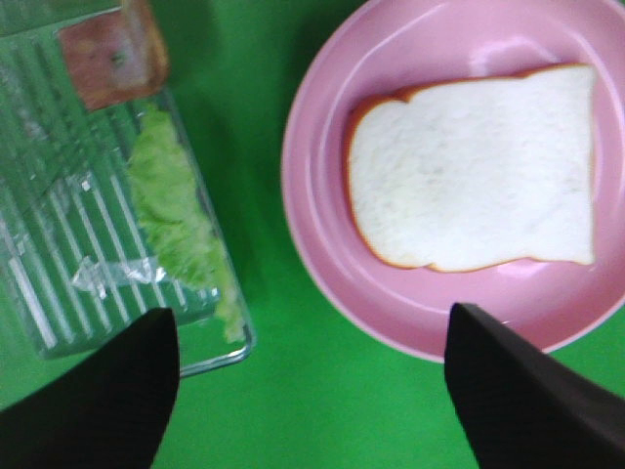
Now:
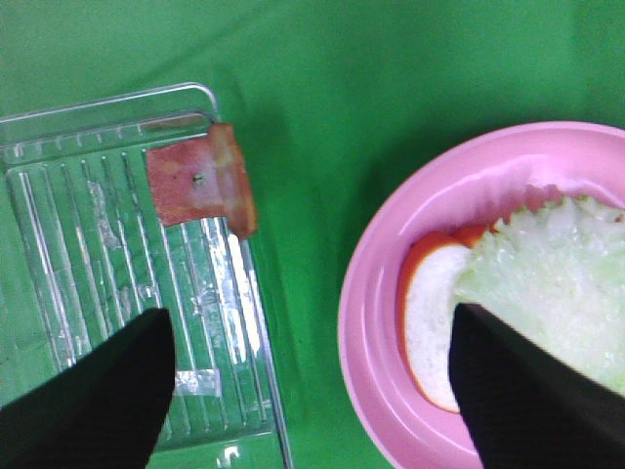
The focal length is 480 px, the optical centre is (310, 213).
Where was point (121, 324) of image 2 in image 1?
[62, 218]
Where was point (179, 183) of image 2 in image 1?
[97, 63]
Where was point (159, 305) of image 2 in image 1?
[99, 195]
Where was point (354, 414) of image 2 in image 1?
[310, 285]
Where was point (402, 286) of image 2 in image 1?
[344, 149]
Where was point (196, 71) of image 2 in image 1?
out of view
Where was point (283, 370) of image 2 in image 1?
[236, 250]
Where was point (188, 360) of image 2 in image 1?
[136, 249]
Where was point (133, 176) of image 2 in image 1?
[48, 58]
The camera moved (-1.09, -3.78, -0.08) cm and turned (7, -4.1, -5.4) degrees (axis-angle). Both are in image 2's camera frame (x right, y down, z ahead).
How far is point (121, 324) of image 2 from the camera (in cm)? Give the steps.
Match in image 1: (62, 218)
Lens distortion: small
Without the rotation = (62, 218) rotated by (-7, 4.1, 5.4) degrees = (101, 255)
Disparity in y = 255 - 324 = -69 px
Pixels from centre = 255 - 213 = 42 px
Depth = (focal length · move down - pixels from centre · move ahead) / disparity = (480 · (-3.78) - 42 · (-0.08)) / (-69) = (-1814.4 - (-3.36)) / (-69) = -1811.04 / (-69) = 26.2 cm
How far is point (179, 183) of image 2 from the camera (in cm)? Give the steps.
Match in image 1: (97, 63)
Lens distortion: small
Without the rotation = (97, 63) rotated by (-7, 4.1, 5.4) degrees = (154, 112)
Disparity in y = 112 - 183 = -71 px
Pixels from centre = 112 - 213 = -101 px
Depth = (focal length · move down - pixels from centre · move ahead) / disparity = (480 · (-3.78) - (-101) · (-0.08)) / (-71) = (-1814.4 - 8.08) / (-71) = -1822.48 / (-71) = 25.7 cm
